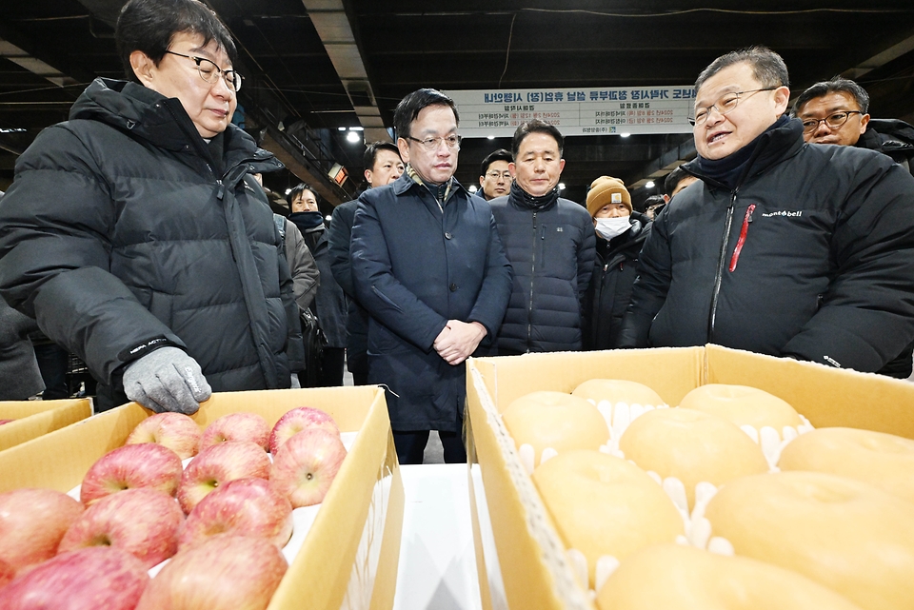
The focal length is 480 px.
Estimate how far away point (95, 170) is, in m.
0.774
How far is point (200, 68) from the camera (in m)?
0.867
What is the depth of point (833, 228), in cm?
90.9
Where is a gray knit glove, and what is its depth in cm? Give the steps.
Location: (167, 382)
Edge pixels: (124, 374), (211, 389)
Size in pixels = sqrt((211 - 124)^2 + (389 - 374)^2) = 88 px
Real size ≈ 12.4 cm
Depth = focal length * real size / size in pixels = 480 * 12.4 / 88 = 67.6 cm
